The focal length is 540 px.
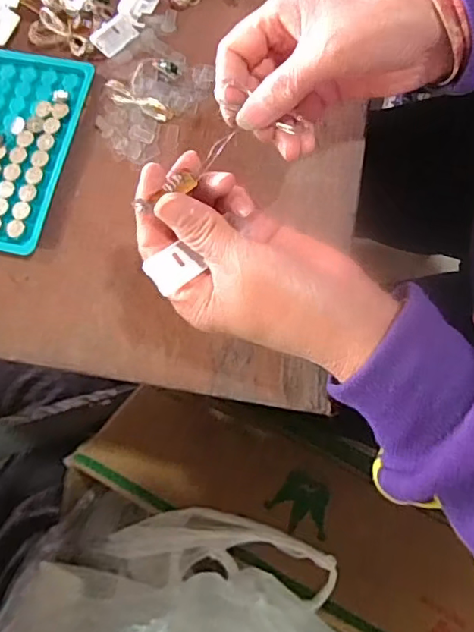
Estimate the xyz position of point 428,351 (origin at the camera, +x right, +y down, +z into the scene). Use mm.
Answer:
(93, 13, 262)

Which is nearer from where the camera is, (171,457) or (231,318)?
(231,318)

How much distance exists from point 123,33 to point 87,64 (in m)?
0.032

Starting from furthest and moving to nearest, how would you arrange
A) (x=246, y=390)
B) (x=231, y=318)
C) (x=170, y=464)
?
(x=170, y=464) → (x=246, y=390) → (x=231, y=318)

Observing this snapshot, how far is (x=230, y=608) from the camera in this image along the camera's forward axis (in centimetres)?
47.6

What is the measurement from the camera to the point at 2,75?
1.212 feet

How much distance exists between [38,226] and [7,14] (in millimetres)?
151

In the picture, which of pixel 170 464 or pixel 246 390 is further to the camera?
pixel 170 464

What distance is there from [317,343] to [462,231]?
387 mm

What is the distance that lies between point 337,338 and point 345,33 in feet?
0.471

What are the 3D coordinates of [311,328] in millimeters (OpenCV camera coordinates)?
(36, 1, 256)

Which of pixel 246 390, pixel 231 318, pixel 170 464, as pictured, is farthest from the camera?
pixel 170 464

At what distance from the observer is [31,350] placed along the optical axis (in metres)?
0.363

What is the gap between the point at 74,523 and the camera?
0.683 m

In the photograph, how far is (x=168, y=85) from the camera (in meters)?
0.340

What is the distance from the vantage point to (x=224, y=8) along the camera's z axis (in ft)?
1.092

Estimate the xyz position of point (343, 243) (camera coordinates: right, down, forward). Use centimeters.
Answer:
(6.4, -4.6, 31.2)

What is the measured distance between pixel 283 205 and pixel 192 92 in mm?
100

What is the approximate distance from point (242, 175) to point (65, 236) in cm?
11.9

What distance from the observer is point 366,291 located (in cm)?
27.0

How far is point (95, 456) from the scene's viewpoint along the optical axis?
0.606 metres

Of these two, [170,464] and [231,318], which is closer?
[231,318]

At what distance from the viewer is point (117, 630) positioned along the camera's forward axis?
49.5cm
